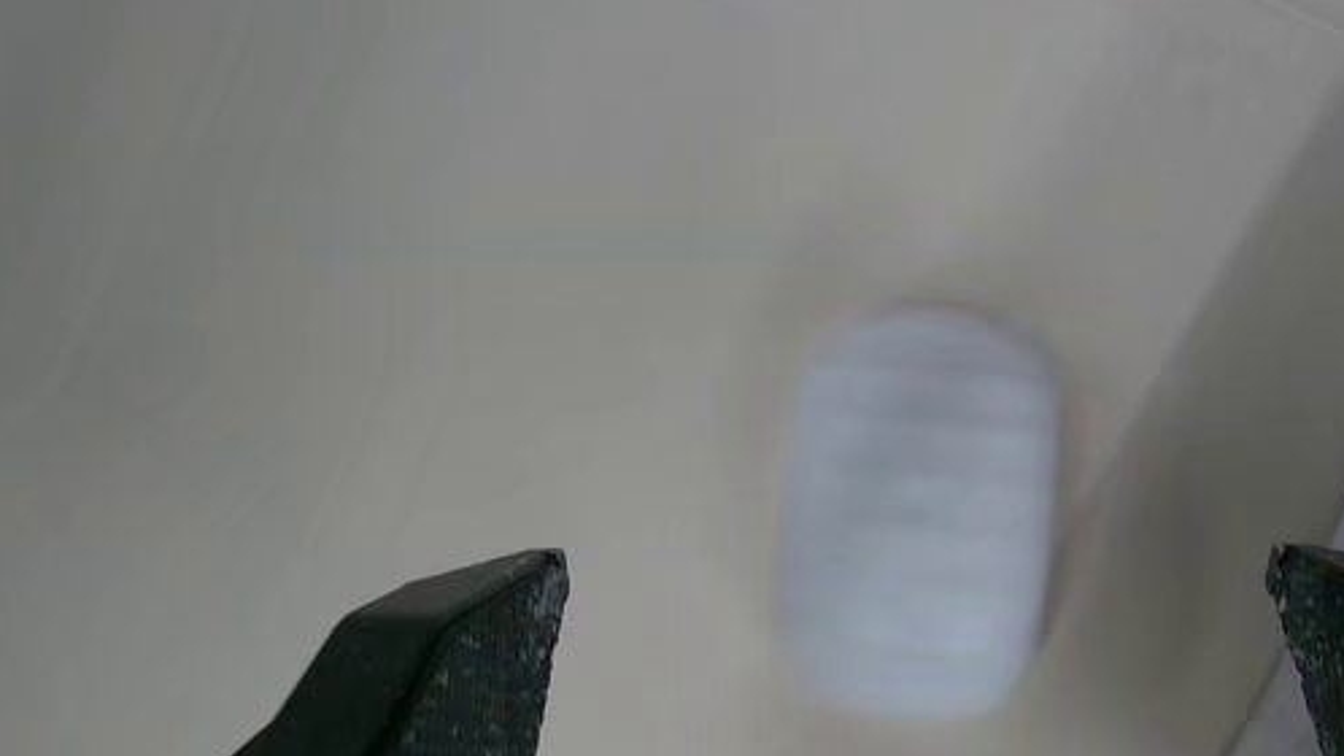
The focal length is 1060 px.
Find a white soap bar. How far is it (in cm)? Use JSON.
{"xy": [918, 506], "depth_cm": 15.3}
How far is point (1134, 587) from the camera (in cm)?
14.7
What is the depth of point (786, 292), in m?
0.165
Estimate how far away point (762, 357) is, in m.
0.163
